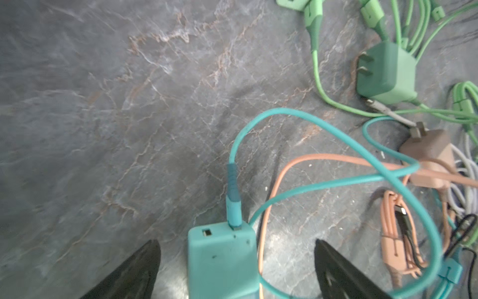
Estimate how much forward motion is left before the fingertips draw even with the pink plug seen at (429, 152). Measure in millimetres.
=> Approx. 88 mm
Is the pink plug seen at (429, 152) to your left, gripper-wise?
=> No
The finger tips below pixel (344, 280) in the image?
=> No
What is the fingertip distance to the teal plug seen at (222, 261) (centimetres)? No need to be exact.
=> Approx. 1 cm
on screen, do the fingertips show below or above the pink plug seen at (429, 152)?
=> Below
